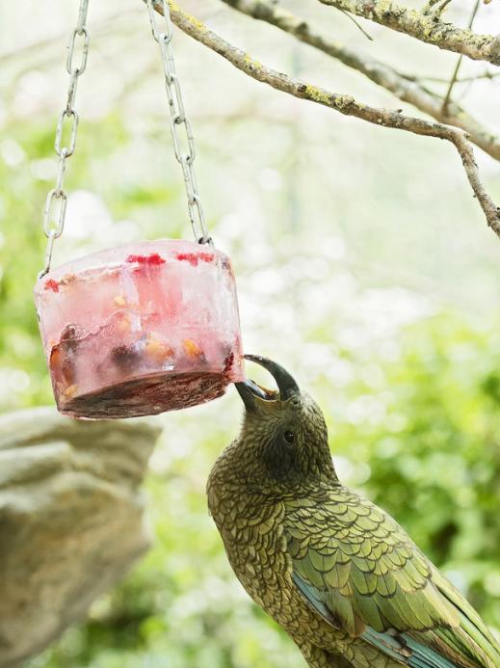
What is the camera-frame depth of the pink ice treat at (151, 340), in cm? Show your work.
Opposite edges: (39, 330), (240, 330)
Actual span across the view ≈ 14.6 cm
Span in the image = 240 − 39 = 201 px
Focal length ≈ 5010 px
Depth = focal length × actual span ÷ span in the image = 5010 × 14.6 ÷ 201 = 363.9 cm
